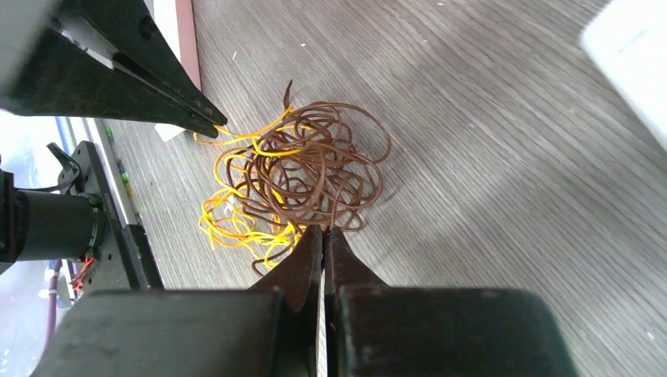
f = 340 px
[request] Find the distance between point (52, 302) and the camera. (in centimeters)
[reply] 36.2 cm
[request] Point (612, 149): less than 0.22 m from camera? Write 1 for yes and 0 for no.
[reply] 1
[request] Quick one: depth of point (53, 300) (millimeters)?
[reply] 364 mm
